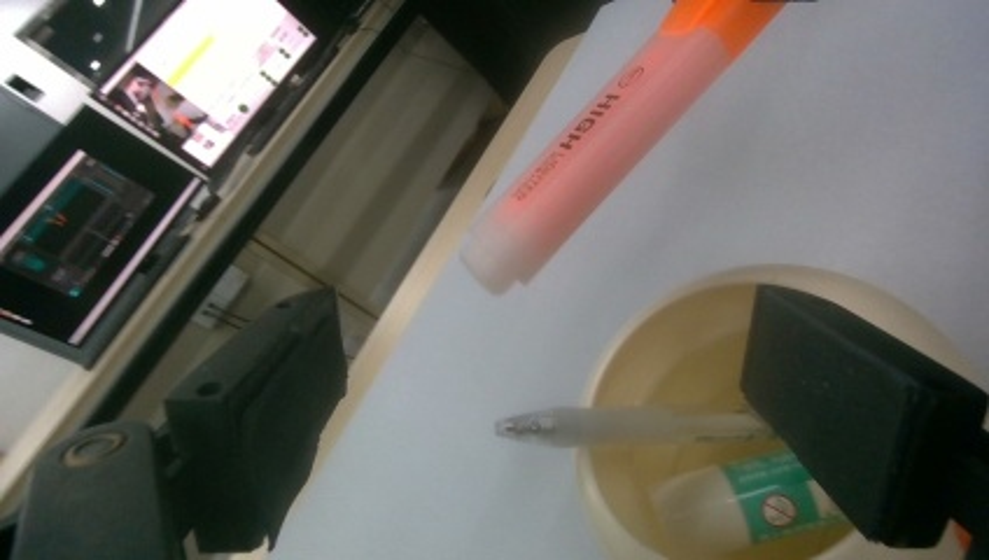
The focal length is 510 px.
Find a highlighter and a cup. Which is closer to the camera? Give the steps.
Highlighter: at (595, 141), depth ≈ 12.5 cm
Cup: at (703, 285), depth ≈ 15.6 cm
Compare the depths: 12.5 < 15.6
Closer: highlighter
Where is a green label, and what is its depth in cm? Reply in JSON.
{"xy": [749, 500], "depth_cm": 15.5}
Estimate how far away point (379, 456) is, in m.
0.388
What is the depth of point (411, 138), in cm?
163.7
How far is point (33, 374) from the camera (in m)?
3.189
